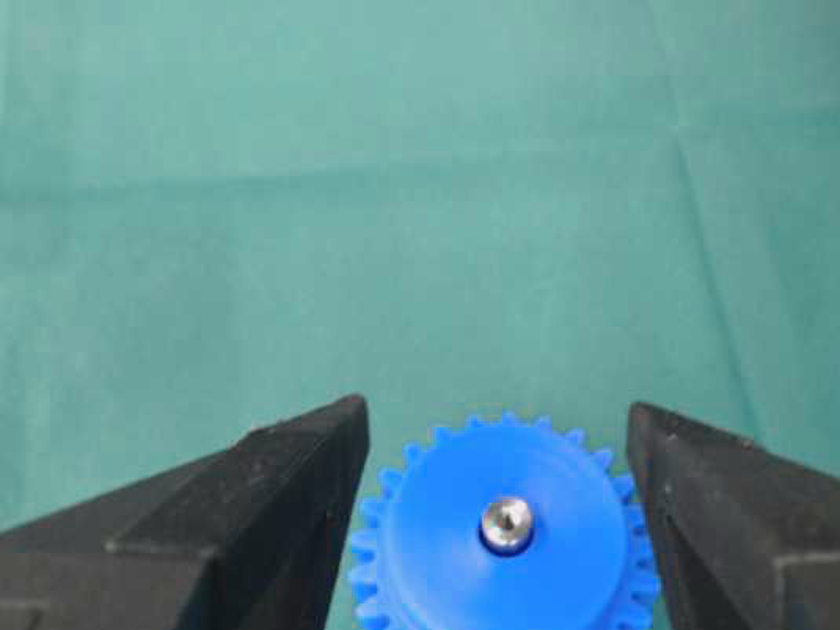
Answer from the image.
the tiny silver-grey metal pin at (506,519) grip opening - 0.012 m
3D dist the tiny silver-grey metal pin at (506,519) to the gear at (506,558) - 0.009 m
